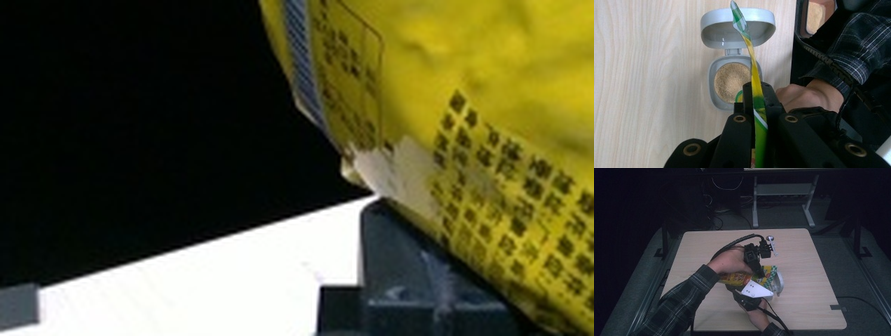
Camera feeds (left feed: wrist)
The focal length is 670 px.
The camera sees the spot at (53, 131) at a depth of 77 centimeters.
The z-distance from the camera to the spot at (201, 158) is 85 centimeters.
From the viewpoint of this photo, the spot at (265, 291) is 41 centimeters away.
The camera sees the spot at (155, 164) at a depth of 83 centimeters.
